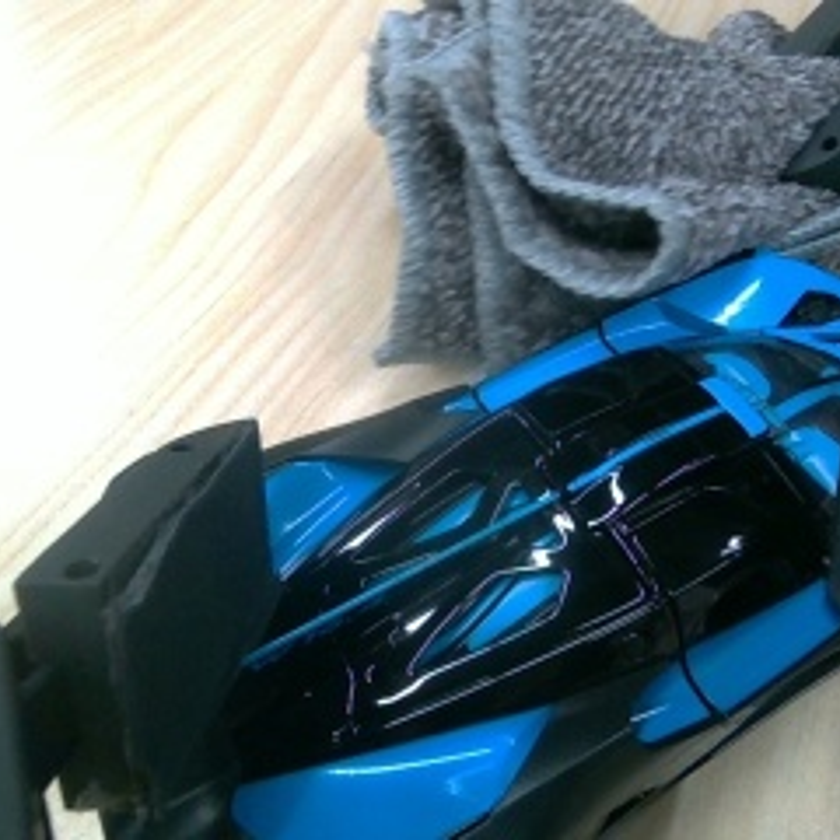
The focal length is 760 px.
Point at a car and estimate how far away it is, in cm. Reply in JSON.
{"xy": [554, 610], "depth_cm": 9.3}
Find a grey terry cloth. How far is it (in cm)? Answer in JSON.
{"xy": [593, 134], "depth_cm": 12.8}
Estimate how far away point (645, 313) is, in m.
0.132
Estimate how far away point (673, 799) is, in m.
0.108
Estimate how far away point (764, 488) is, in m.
0.105
